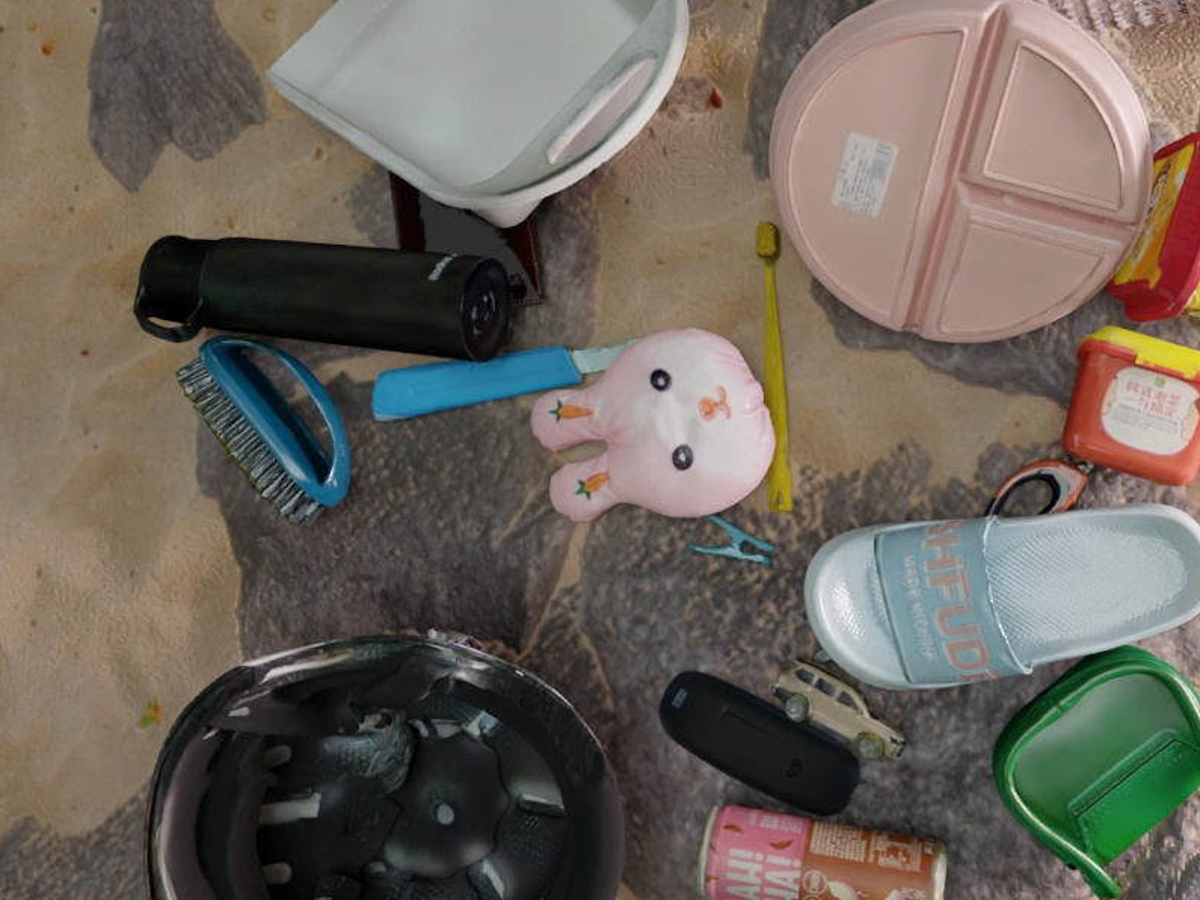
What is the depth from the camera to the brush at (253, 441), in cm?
92.2
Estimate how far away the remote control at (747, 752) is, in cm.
87.5
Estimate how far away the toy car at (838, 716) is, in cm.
86.1
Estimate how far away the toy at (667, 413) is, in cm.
89.0
